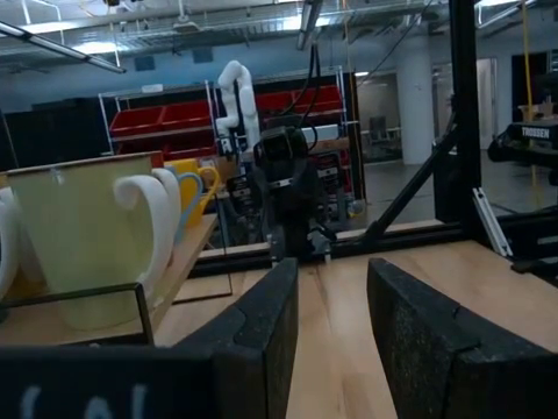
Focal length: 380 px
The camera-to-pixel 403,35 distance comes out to 486 centimetres.
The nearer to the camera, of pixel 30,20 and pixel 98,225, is pixel 98,225.
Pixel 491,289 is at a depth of 54 centimetres.
